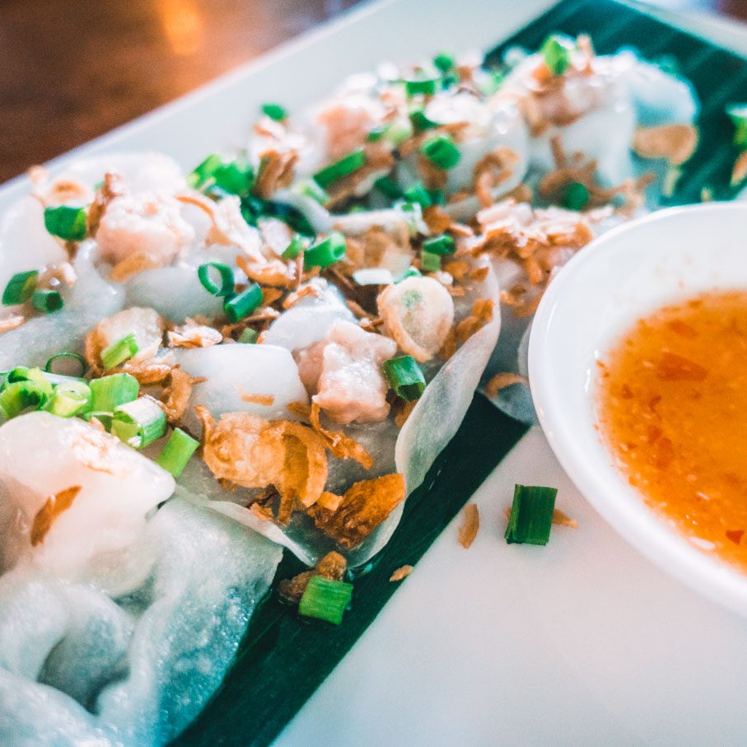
Check whether the distance from the camera to the translucent dumpling wrapper at (372,436) is below 0.15 m. Answer in JSON.
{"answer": true}
Check whether the distance from the camera to the point at (702,438) is below 0.27 m. Answer in JSON.
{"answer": true}
Check whether the distance from the camera to the crispy fried onion flake at (266,456) is below 0.05 m. Answer in JSON.
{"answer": false}
Check whether the distance from the camera to the point at (197,358) is below 0.2 m. Answer in JSON.
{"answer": true}
